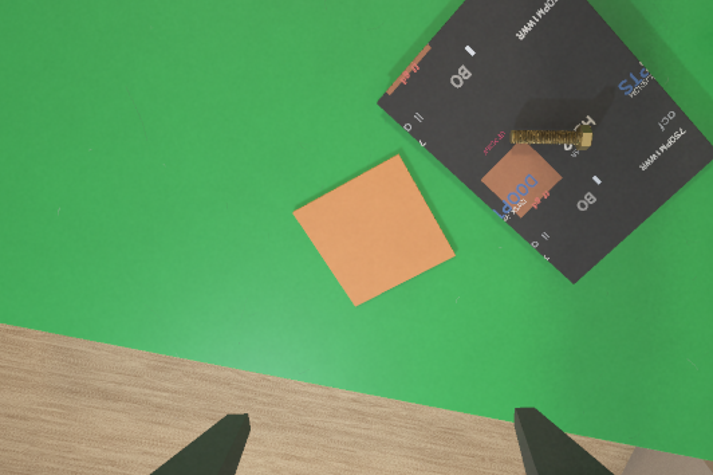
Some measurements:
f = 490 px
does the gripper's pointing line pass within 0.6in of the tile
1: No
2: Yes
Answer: 1
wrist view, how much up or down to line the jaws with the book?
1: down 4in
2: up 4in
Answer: 2
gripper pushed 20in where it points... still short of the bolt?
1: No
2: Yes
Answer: 1
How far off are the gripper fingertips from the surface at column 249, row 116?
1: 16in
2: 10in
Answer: 2
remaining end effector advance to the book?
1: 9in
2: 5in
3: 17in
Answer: 1
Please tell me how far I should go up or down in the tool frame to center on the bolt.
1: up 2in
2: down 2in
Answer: 1
